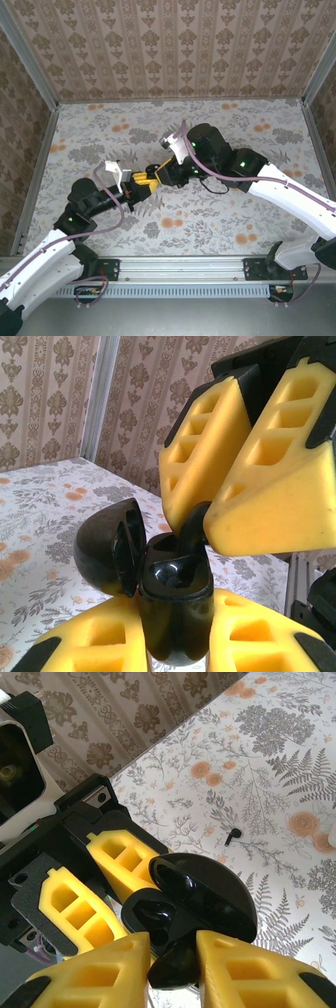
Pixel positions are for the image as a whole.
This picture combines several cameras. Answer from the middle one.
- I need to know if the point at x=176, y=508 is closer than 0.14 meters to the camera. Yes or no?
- yes
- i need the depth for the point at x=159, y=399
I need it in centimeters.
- approx. 79.5 centimeters
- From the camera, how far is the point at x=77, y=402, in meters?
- approx. 0.825 meters
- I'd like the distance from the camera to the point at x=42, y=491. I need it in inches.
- approx. 25.4 inches
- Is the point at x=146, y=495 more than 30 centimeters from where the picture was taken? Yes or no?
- yes
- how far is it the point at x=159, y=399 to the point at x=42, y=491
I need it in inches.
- approx. 16.4 inches
